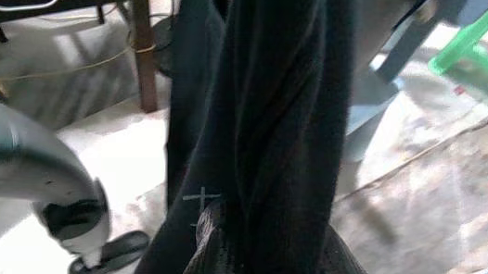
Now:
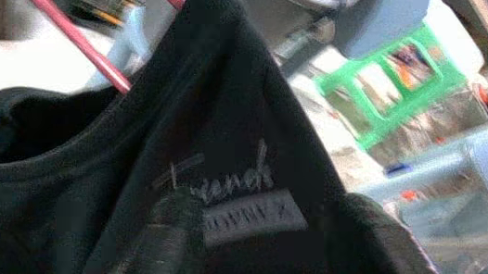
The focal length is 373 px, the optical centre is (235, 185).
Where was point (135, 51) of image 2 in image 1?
hidden
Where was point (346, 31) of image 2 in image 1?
[450, 2]
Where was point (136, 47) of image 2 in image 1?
hidden
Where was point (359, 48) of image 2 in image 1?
[469, 13]
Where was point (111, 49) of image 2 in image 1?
hidden
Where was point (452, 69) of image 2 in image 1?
out of view
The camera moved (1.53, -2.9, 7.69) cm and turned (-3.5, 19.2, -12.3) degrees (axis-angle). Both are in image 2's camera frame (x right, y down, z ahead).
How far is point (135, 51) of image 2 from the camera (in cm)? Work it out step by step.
In image 1: hidden, so can't triangulate
Depth ≈ 76.0 cm
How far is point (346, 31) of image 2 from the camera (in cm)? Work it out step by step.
In image 1: (450, 2)
Lens distortion: small
Without the rotation = (450, 2) rotated by (3.5, -19.2, 12.3) degrees = (341, 33)
Shift in x = 341 - 346 = -5 px, too small to triangulate
Depth ≈ 71.7 cm
